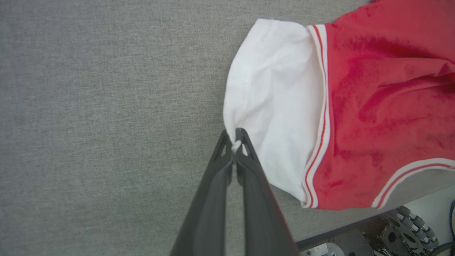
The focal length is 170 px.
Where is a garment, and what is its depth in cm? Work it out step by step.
Location: (340, 98)
Opposite edges: (339, 18), (339, 209)
Size in the image = 209 - 18 = 191 px
True size ≈ 18.2 cm
Depth = focal length × true size / size in the image = 170 × 18.2 / 191 = 16.2 cm
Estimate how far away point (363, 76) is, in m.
0.155
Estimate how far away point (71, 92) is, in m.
0.125
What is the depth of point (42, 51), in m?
0.123
